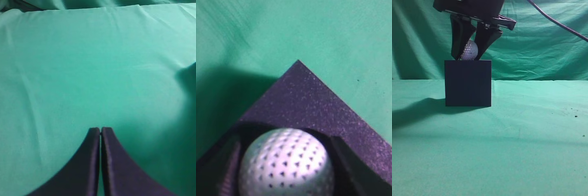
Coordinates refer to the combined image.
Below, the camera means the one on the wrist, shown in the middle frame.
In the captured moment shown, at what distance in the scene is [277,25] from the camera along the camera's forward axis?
0.743ft

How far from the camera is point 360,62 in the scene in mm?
226

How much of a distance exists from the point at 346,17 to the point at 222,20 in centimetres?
11.3

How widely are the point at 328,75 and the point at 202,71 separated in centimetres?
11.2

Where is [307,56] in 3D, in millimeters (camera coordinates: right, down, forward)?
(12, -37, 225)

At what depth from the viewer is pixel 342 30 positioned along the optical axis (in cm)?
23.0

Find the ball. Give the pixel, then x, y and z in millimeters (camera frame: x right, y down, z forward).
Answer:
(286, 175), at (-3, 27, 93)

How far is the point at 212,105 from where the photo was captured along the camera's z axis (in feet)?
0.732

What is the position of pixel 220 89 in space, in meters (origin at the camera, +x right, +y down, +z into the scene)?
(-0.064, -0.007, 0.224)

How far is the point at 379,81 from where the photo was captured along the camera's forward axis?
22.4cm

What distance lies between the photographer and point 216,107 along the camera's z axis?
223mm

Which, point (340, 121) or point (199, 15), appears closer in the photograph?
point (340, 121)

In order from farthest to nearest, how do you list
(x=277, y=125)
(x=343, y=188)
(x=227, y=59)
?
(x=227, y=59)
(x=277, y=125)
(x=343, y=188)

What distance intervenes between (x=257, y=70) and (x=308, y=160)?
0.139 metres

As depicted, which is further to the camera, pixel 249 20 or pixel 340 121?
pixel 249 20

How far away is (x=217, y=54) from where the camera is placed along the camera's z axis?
0.744 feet

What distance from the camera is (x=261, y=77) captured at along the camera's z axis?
0.221m

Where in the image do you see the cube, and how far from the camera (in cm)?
(327, 116), 13.0 cm

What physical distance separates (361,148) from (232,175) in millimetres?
69
